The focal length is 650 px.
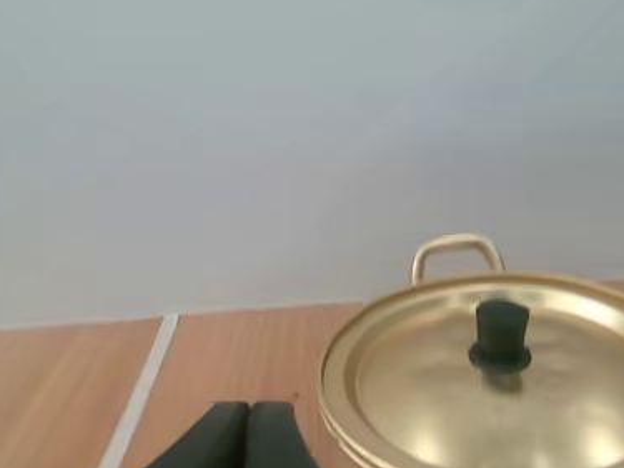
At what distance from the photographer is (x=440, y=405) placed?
0.880ft

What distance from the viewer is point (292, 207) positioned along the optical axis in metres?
0.482

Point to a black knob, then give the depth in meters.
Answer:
(498, 333), 0.274 meters

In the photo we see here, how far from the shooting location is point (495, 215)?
479 mm

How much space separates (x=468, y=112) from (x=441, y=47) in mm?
48

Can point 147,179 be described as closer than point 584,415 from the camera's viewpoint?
No

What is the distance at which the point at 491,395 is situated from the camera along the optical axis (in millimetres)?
266

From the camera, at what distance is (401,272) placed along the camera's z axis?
50.0 cm

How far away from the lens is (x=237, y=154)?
46.5 centimetres

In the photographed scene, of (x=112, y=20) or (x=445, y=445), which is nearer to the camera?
(x=445, y=445)

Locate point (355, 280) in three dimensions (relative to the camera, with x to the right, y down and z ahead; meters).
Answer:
(0.034, 0.037, 0.504)

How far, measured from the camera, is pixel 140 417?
40.0cm

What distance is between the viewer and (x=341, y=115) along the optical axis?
0.453 meters

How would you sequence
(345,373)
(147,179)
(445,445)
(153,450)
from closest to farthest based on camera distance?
(445,445)
(345,373)
(153,450)
(147,179)

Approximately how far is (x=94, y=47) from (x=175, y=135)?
0.253ft

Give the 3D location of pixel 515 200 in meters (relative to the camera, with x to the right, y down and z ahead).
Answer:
(0.149, -0.024, 0.474)

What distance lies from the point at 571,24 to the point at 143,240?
33.6 cm

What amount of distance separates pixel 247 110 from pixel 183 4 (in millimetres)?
79
